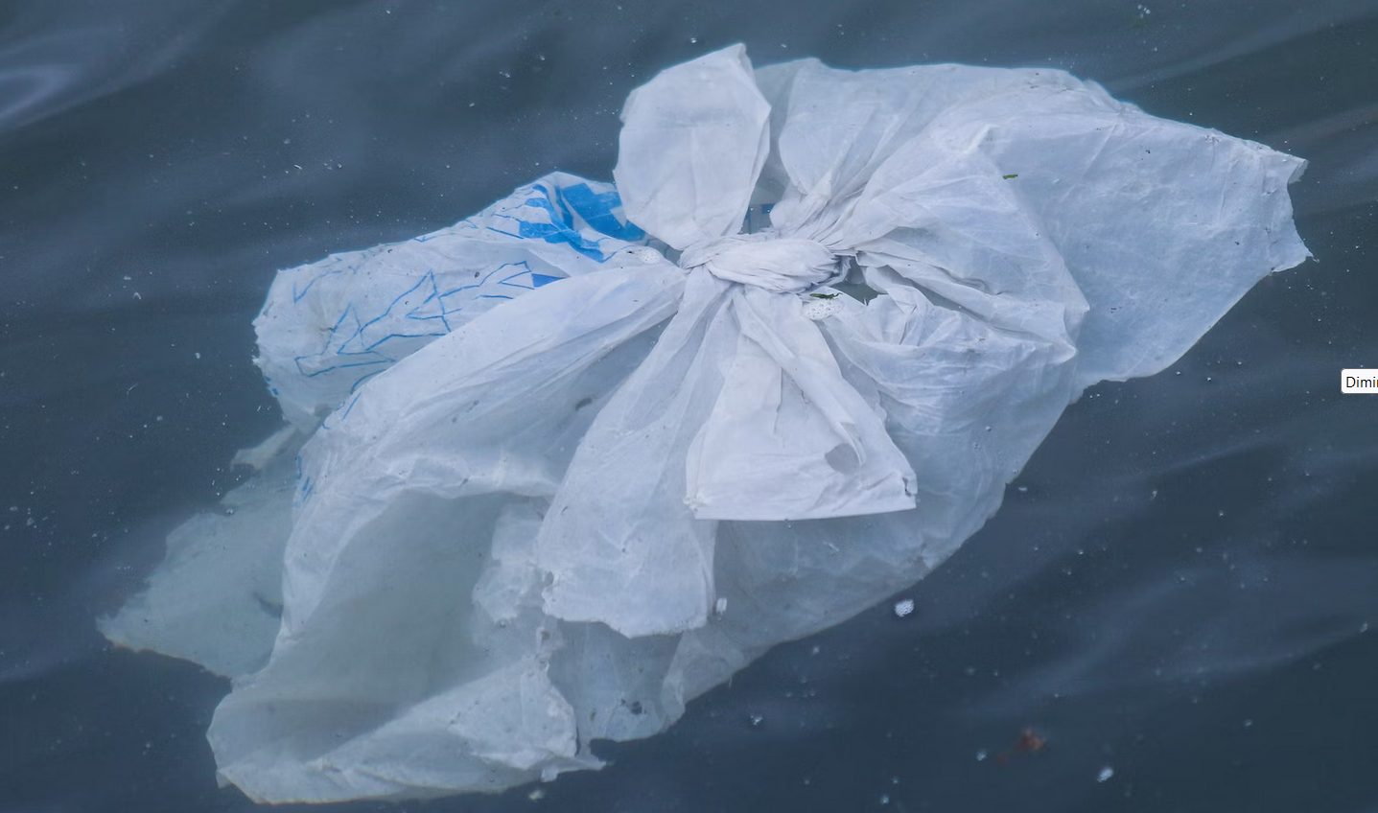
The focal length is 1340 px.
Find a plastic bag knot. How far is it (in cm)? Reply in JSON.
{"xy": [766, 261], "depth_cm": 46.4}
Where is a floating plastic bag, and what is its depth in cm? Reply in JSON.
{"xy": [681, 409], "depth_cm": 44.5}
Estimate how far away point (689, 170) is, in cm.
49.7
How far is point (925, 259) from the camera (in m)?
0.465
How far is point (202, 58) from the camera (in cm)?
65.3
